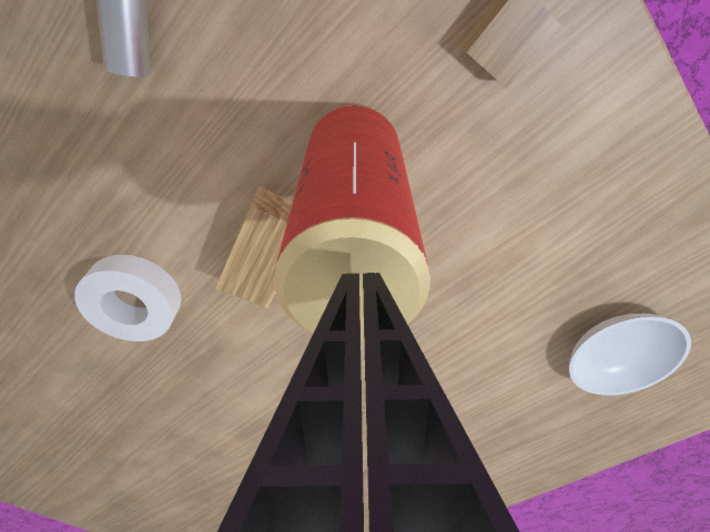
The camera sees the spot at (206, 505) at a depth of 19.8 inches.
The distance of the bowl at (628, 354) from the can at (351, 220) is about 12.6 inches.
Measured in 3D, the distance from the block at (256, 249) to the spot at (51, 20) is 6.0 inches.
